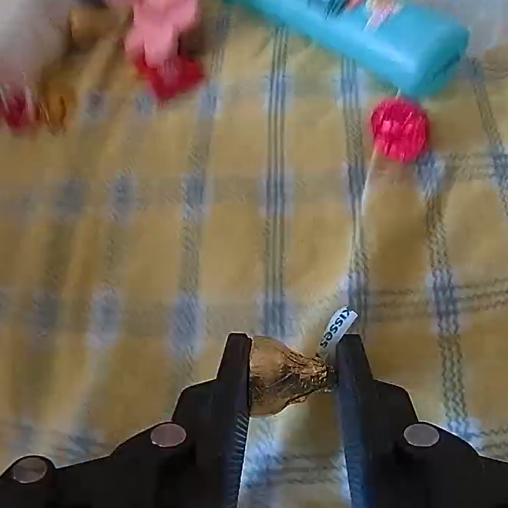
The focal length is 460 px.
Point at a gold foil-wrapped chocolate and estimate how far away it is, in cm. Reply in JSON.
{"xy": [284, 374], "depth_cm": 12.0}
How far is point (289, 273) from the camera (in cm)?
15.0
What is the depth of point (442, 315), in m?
0.136
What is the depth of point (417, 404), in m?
0.125
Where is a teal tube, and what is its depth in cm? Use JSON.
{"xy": [332, 12], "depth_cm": 17.2}
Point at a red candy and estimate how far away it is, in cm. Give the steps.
Pixel: (398, 131)
Opposite edges: (392, 97), (409, 163)
Size in the image = √((409 - 392)² + (163 - 97)²) = 68 px
Physical size ≈ 2.5 cm
Distance from the camera = focal length × physical size / size in the image = 460 × 2.5 / 68 = 16.9 cm
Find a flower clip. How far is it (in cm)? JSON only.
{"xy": [161, 20], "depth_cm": 19.5}
